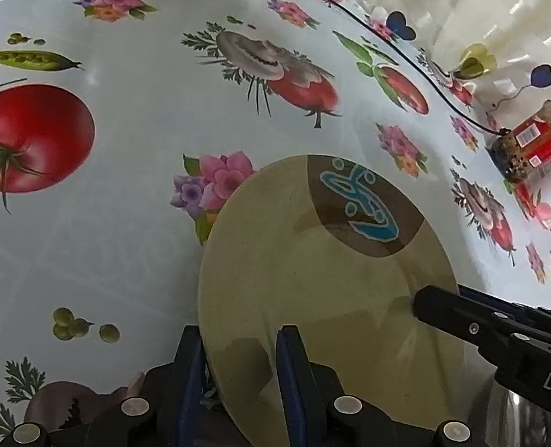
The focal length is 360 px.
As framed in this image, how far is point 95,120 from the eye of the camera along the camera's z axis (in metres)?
0.154

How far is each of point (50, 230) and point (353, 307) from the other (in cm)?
13.5

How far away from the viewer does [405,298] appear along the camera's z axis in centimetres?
17.7

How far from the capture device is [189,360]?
0.093 m

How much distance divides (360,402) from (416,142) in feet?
0.889

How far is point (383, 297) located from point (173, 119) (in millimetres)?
140

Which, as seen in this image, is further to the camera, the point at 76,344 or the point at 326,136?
the point at 326,136

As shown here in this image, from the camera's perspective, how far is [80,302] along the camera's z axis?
4.59 inches

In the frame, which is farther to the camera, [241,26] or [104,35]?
[241,26]

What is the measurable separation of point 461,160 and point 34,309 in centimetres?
37.9

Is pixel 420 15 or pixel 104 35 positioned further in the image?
pixel 420 15

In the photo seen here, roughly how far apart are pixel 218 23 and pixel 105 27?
8.9 centimetres

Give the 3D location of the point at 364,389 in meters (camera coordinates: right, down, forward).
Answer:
(0.041, 0.073, 0.145)

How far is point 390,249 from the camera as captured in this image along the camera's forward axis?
184 millimetres

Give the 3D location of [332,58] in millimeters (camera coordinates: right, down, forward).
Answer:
(54, -148, 299)

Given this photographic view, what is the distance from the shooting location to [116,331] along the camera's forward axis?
0.389 ft

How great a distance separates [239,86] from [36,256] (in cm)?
15.6

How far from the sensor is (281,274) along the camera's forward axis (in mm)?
147

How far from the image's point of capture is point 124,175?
14.9 centimetres

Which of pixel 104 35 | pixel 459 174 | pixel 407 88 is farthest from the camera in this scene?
pixel 407 88

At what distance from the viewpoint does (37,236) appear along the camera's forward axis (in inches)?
4.64

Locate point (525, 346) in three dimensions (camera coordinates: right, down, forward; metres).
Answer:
(0.087, 0.040, 0.096)

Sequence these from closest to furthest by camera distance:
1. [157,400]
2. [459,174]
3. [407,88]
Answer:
[157,400]
[459,174]
[407,88]
